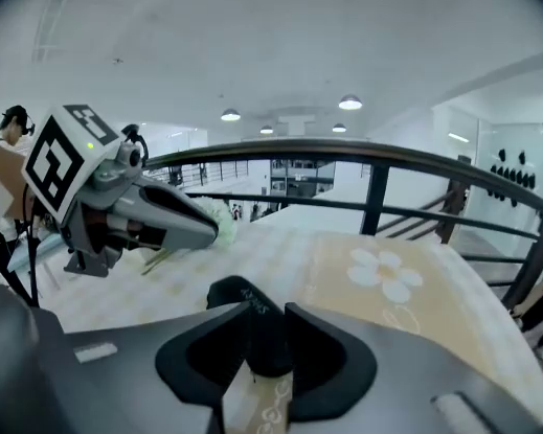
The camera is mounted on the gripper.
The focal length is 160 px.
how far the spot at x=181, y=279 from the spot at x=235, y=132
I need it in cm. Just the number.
683.7

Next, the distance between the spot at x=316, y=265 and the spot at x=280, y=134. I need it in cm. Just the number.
640.6

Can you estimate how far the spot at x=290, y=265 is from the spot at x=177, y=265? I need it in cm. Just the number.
25.7

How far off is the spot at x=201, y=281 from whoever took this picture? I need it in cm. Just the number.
27.6

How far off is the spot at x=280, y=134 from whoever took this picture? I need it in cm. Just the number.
579.5

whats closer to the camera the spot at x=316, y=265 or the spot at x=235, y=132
spot at x=316, y=265

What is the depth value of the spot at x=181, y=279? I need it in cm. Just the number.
27.9

